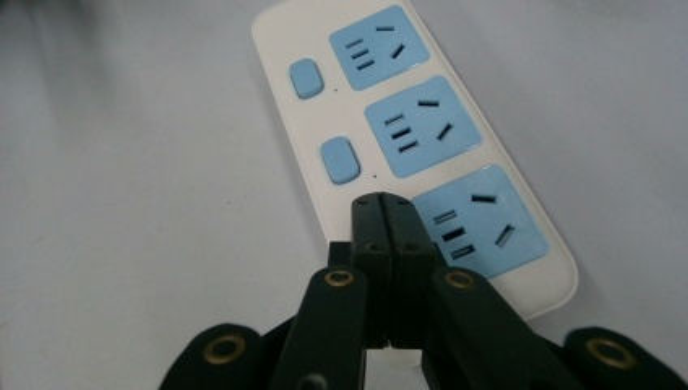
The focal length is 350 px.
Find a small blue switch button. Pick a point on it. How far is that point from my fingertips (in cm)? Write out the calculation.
Where the fingertips would meet: at (371, 215), depth ≈ 11.2 cm
Small blue switch button: at (343, 166), depth ≈ 13.1 cm
Forward = object depth - fingertip depth = 13.1 - 11.2 = 1.9 cm
Right of the fingertips ≈ -0.9 cm
Down from the fingertips ≈ -1.7 cm
Total distance = √(forward² + right² + down²) = √(1.9² + (-0.9)² + (-1.7)²) = 2.7 cm
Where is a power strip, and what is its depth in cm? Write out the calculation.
Pixel: (390, 132)
Opposite edges: (319, 217), (480, 114)
Size in the image = √((480 - 319)² + (217 - 114)²) = 191 px
Real size ≈ 7.0 cm
Depth = focal length · real size / size in the image = 350 · 7.0 / 191 = 12.8 cm
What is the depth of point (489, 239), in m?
0.114
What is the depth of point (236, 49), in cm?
20.3
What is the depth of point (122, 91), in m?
0.211
